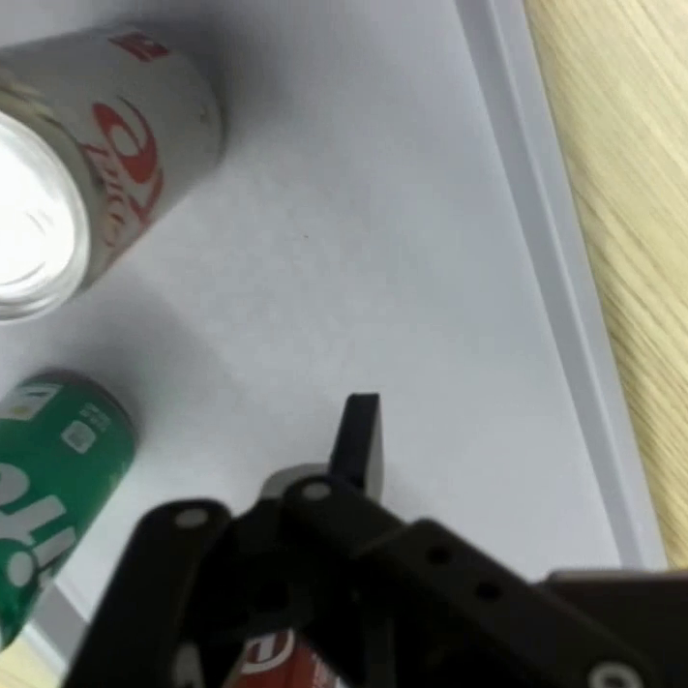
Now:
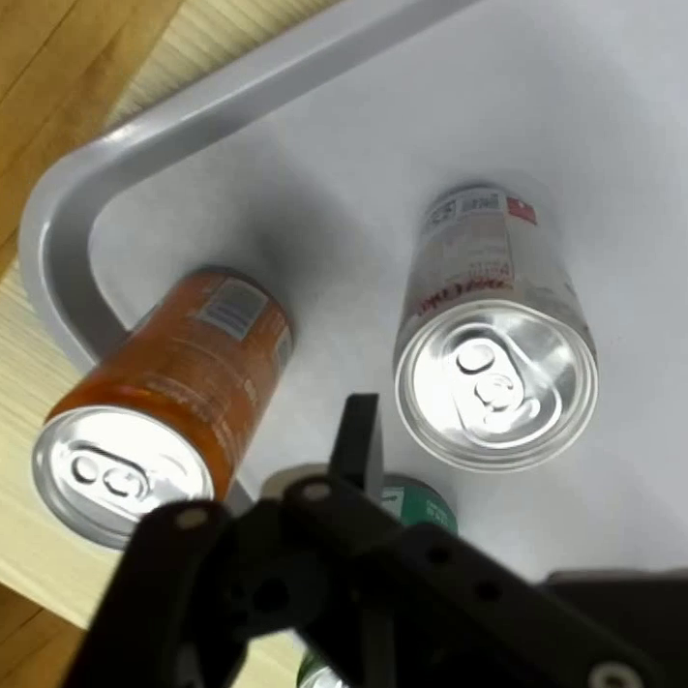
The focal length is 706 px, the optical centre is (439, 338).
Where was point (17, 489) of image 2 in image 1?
out of view
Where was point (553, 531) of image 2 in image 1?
[249, 455]
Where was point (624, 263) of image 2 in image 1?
[304, 145]
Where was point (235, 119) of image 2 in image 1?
out of view
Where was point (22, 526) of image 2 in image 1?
out of view
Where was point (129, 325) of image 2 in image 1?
out of view
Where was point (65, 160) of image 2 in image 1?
out of view
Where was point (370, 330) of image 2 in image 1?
hidden
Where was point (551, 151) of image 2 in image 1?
out of view
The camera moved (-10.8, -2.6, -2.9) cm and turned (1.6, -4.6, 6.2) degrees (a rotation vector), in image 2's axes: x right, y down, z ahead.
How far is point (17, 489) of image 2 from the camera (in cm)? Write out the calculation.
In image 1: out of view, so can't triangulate
Depth ≈ 34.7 cm
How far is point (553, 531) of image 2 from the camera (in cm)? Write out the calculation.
In image 1: (249, 455)
Lens distortion: small
Corrected for the turn = (249, 455) rotated by (-1.6, 4.6, -6.2) degrees = (322, 490)
Parallax in x = 322 - 553 = -231 px
Pixels from centre = 322 - 439 = -117 px
Depth = (focal length · move right - pixels from centre · move ahead) / parallax = (706 · (-10.8) - (-117) · (-2.9)) / (-231) = (-7624.8 - 339.3) / (-231) = -7964.1 / (-231) = 34.5 cm
